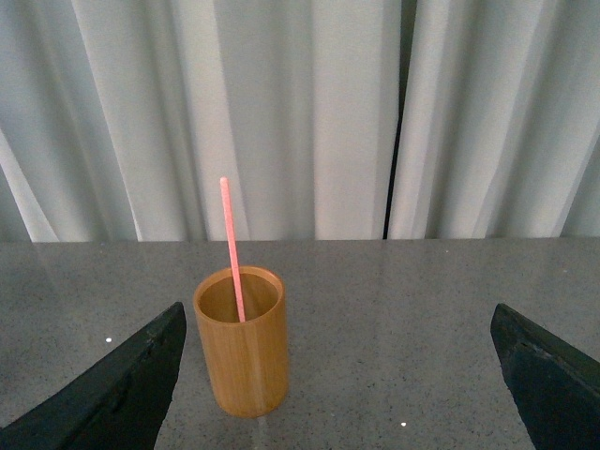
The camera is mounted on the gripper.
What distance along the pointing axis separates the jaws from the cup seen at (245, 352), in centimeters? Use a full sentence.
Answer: The cup seen at (245, 352) lies ahead of the gripper tips, along the gripper axis, by 14.5 centimeters.
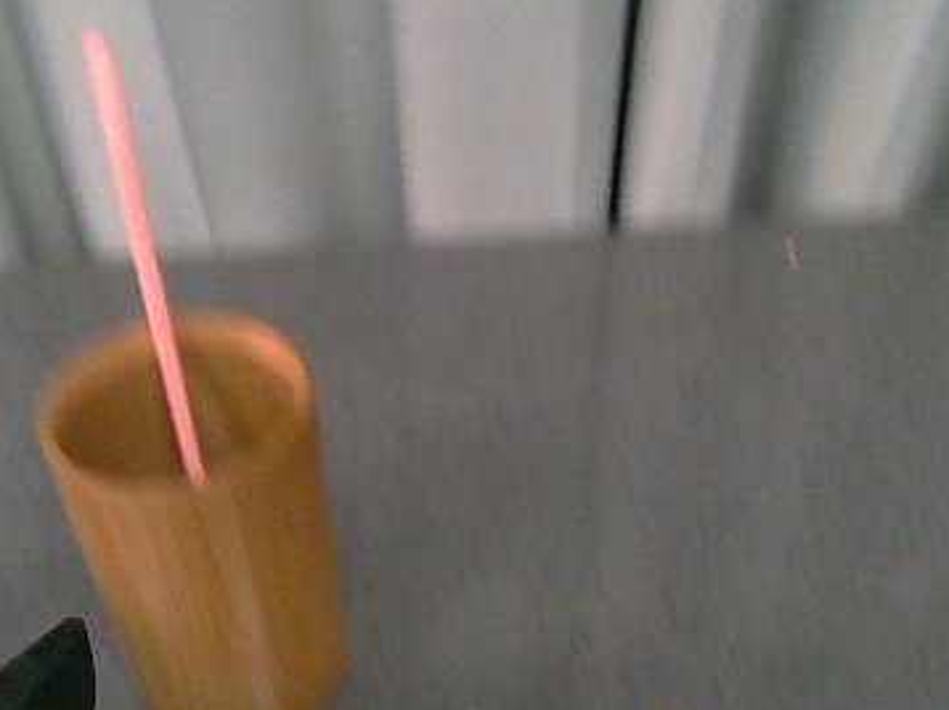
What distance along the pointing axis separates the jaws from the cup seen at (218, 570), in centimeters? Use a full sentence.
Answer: The cup seen at (218, 570) lies ahead of the gripper tips, along the gripper axis, by 16.3 centimeters.
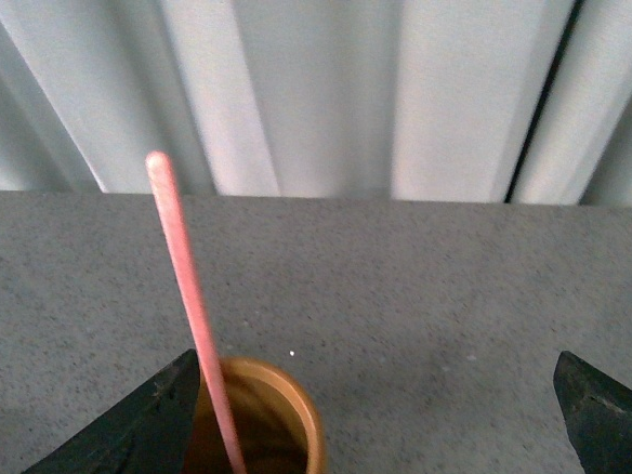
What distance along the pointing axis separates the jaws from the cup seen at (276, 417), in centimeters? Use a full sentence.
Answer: The cup seen at (276, 417) lies ahead of the gripper tips, along the gripper axis, by 6.7 centimeters.
